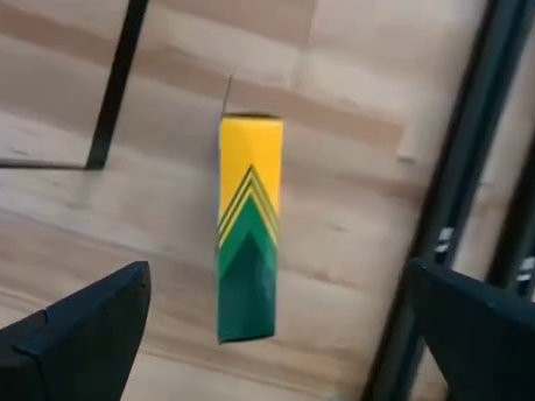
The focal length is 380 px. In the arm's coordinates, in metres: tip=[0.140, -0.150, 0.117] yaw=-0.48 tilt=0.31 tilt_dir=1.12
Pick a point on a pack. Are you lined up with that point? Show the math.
Pack: at (251, 227)
Spot straight below the gripper: (274, 245)
Offset right in the image ≈ -0.010 m
Offset up in the image ≈ 0.008 m
Image right, in the arm's axes = (cos(yaw), sin(yaw)) = (cos(-0.48), sin(-0.48)) = (0.887, -0.462)
Image up, in the arm's axes = (-sin(yaw), cos(yaw)) = (0.462, 0.887)
Move = offset right × image right + offset up × image up = -0.010 × (0.887, -0.462) + 0.008 × (0.462, 0.887) = (-0.005, 0.012) m
Goal = tip + move = (0.140, -0.150) + (-0.005, 0.012) = (0.135, -0.138) m
Distance to move = √((-0.005)² + 0.012²) = 0.013 m
Lined up (within 0.02 m)? 0.013 < 0.02, so yes
